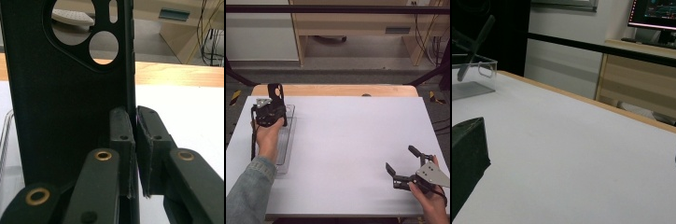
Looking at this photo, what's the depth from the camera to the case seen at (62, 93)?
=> 10.3 cm
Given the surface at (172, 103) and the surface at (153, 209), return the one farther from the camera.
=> The surface at (172, 103)
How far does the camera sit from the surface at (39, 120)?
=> 10.7 cm
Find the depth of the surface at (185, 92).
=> 31.5 cm
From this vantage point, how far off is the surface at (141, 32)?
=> 198.1 cm
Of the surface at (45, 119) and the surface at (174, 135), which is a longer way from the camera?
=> The surface at (174, 135)
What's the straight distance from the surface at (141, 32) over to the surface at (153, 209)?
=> 201.6 cm
